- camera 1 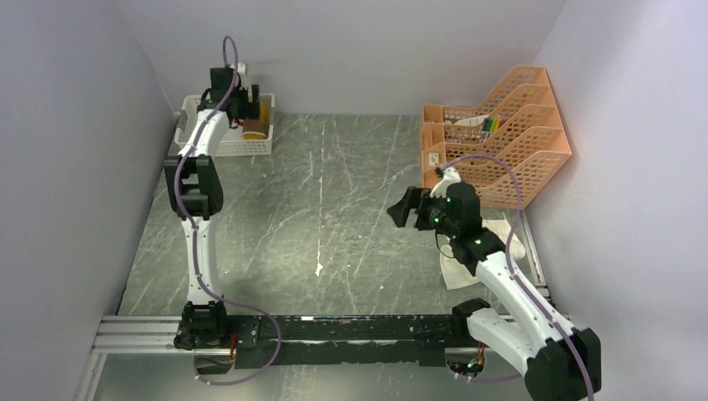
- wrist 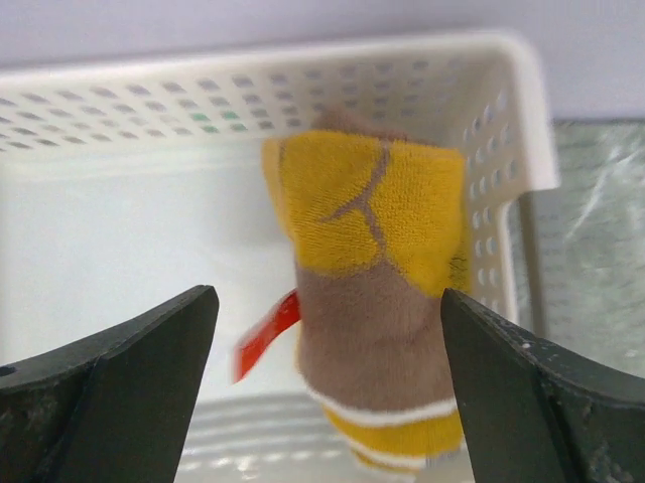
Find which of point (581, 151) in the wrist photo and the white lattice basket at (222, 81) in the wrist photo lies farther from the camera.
point (581, 151) in the wrist photo

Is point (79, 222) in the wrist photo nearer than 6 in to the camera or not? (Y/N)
N

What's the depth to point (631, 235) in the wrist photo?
9.2 in

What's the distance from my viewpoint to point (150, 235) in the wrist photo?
9.9 in

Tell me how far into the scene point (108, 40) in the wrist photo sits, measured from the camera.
10.0 in

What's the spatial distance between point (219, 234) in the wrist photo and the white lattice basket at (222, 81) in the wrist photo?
3.6 in

